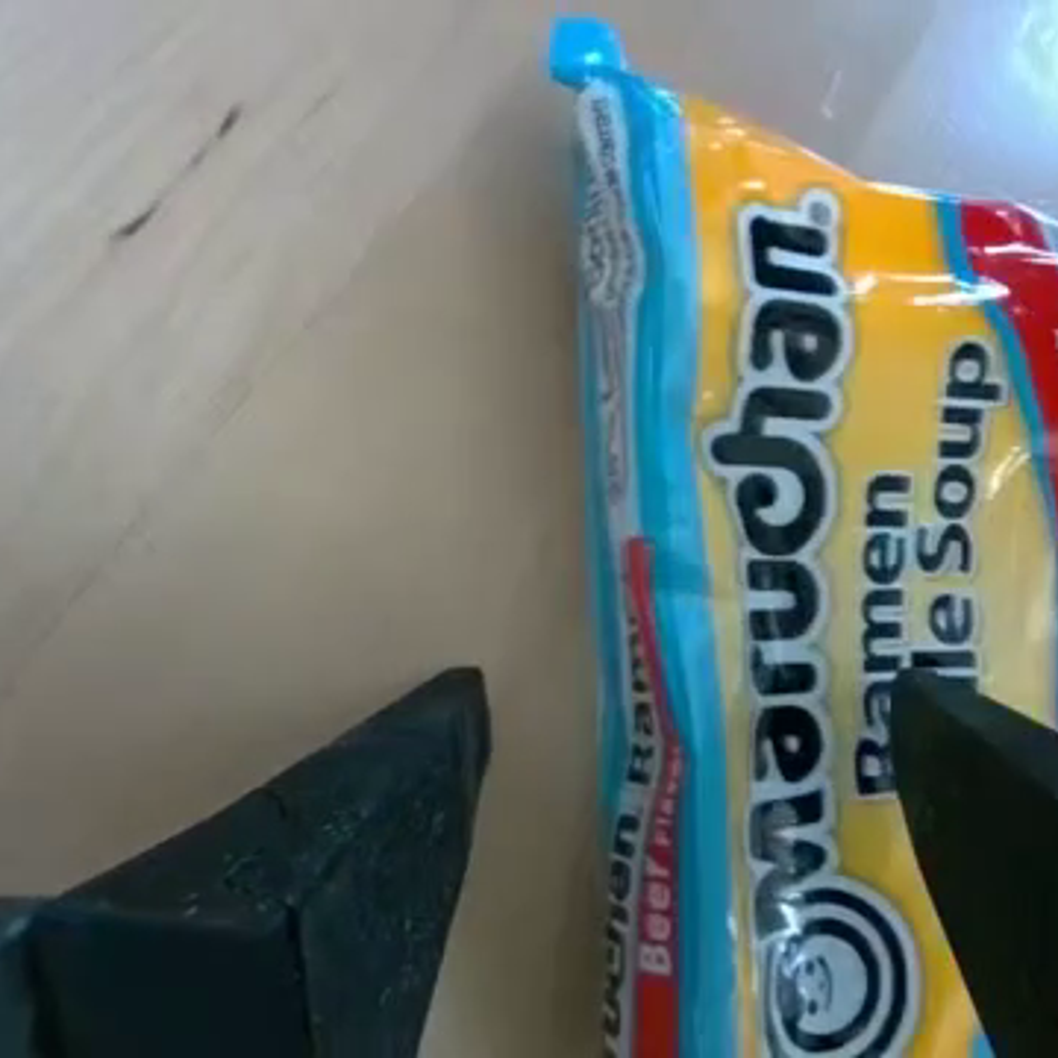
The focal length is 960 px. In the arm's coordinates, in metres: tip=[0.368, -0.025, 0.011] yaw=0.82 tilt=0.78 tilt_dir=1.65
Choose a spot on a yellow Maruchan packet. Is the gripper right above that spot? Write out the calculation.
Yellow Maruchan packet: at (921, 436)
Going straight down, the gripper lands at: (681, 704)
Gap right in the picture ≈ 0.026 m
Gap up in the picture ≈ 0.032 m
Picture right, in the arm's axes = (cos(yaw), sin(yaw)) = (cos(0.82), sin(0.82)) = (0.682, 0.731)
Picture up, in the arm's axes = (-sin(yaw), cos(yaw)) = (-0.731, 0.682)
Move = gap right * picture right + gap up * picture up = 0.026 * (0.682, 0.731) + 0.032 * (-0.731, 0.682) = (-0.006, 0.041) m
Target = tip + move = (0.368, -0.025) + (-0.006, 0.041) = (0.362, 0.016) m
Length of the move = sqrt((-0.006)^2 + 0.041^2) = 0.041 m
Lined up (within 0.02 m)? 0.041 >= 0.02, so no
